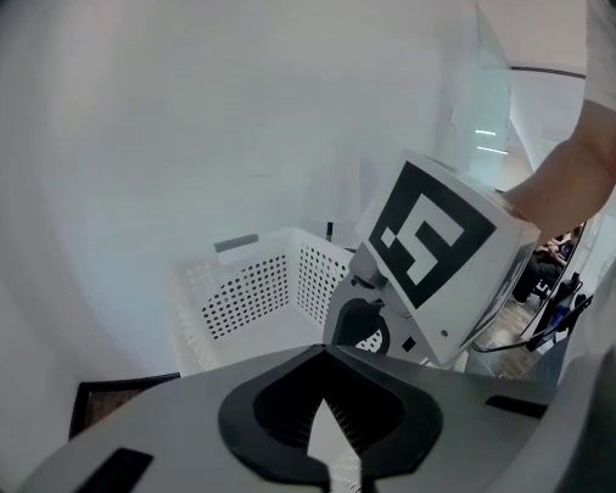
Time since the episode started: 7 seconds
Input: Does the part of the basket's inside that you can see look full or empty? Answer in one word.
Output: Empty
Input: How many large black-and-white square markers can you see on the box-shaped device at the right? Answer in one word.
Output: One
Input: How much greater is the camera distance to the surface at column 384, row 105 than to the surface at column 211, row 100, in cm? Answer in a sentence.
Output: The depth of the surface at column 384, row 105 minus the depth of the surface at column 211, row 100 comes out to 18.5 centimetres.
Input: Which one is closer to the lens, the basket at pixel column 241, row 296 or the surface at column 178, row 141, in this image? Answer in a sentence.
Output: Out of the basket at pixel column 241, row 296 and the surface at column 178, row 141, closest to the camera is the basket at pixel column 241, row 296.
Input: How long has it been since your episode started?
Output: 7 seconds
Input: Tell me the distance between the basket at pixel column 241, row 296 and the surface at column 384, row 105. Report lengths in cm. Answer in a sentence.
Output: A string stretched from the basket at pixel column 241, row 296 to the surface at column 384, row 105 would measure 84.4 centimetres.
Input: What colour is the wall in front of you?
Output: White
